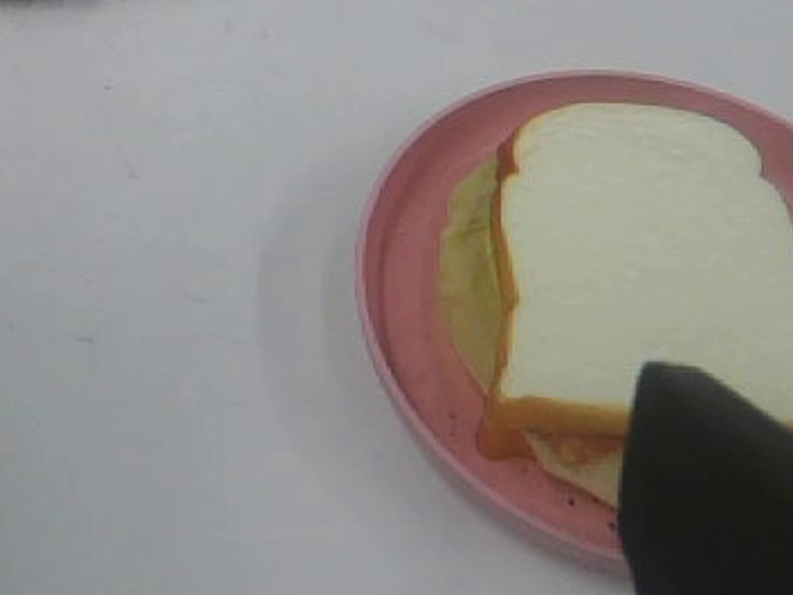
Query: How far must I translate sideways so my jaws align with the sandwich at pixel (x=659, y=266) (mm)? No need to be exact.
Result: 125 mm right
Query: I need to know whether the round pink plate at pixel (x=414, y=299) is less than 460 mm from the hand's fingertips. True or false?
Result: True
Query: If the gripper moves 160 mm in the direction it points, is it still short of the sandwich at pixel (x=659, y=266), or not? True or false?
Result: True
